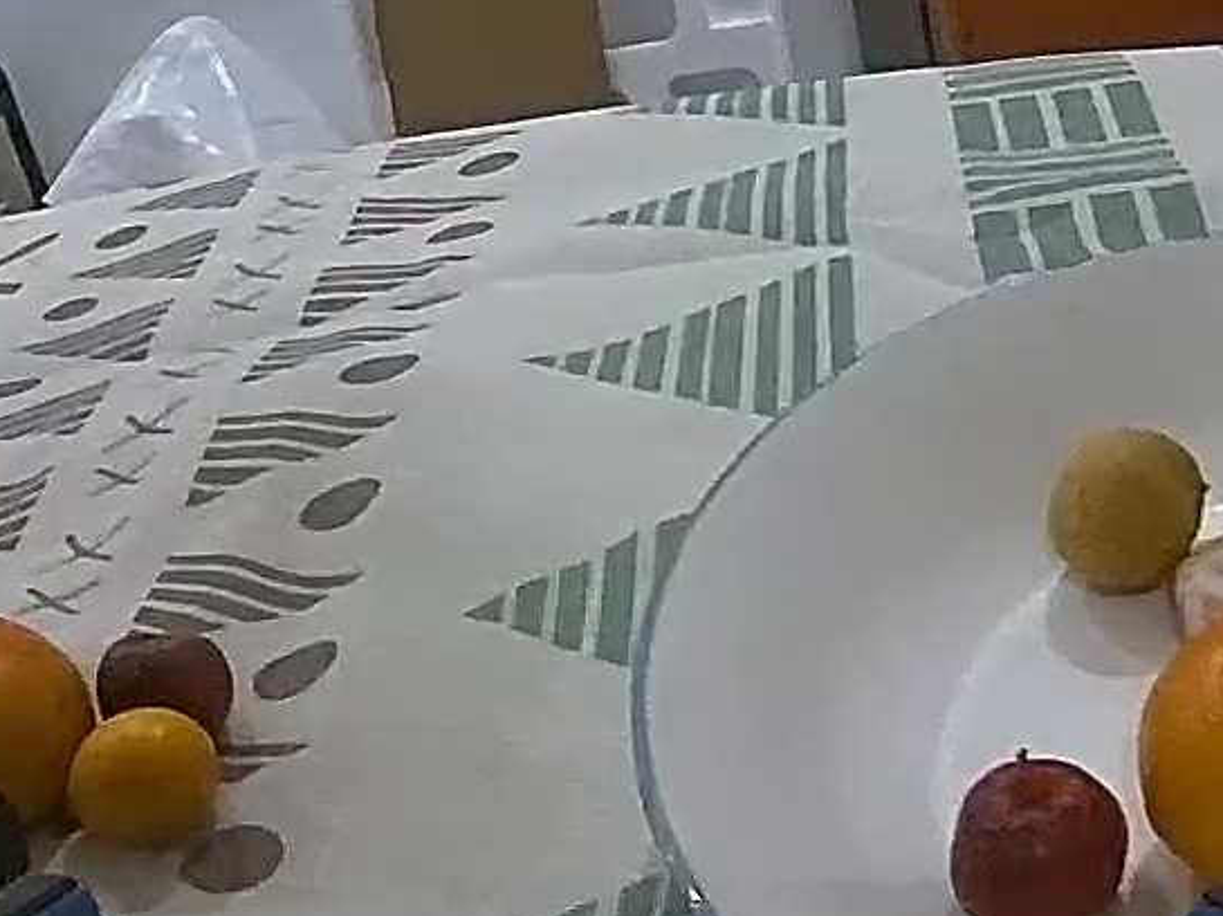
**Question:** If I drag the small yellow fruit at <140, 775> straight toward the red fruit at <1037, 856>, which way does it move in the image, left or right?
**Answer:** right

**Question:** Would tapping the small yellow fruit at <140, 775> from the left move it closer to the middle of the image?
**Answer:** yes

